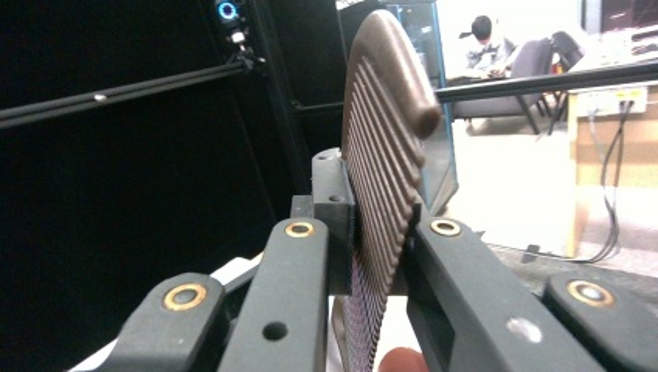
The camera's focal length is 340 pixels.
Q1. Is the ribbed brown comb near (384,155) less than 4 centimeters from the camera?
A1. nope

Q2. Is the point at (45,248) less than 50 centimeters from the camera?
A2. nope

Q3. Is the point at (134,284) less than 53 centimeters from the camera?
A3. nope

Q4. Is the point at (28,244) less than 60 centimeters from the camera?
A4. nope

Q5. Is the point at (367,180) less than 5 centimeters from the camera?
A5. nope

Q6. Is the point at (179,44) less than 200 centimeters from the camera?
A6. yep

